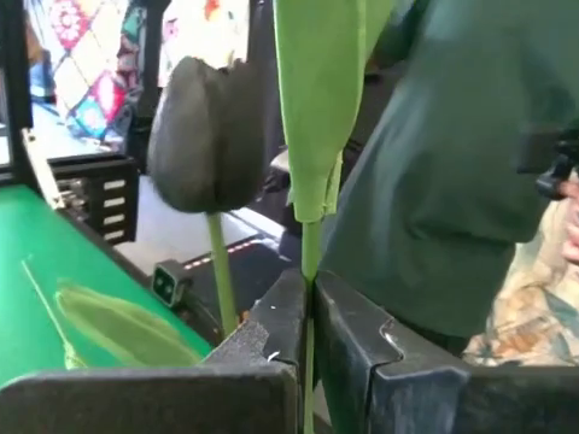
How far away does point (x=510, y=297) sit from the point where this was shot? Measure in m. about 1.69 m
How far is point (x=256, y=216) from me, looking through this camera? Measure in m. about 2.70 m
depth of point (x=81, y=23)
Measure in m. about 2.98 m
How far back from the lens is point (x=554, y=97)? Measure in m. about 0.59 m
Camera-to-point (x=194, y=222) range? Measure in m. about 2.52 m
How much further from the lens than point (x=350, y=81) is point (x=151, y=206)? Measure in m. about 2.50 m
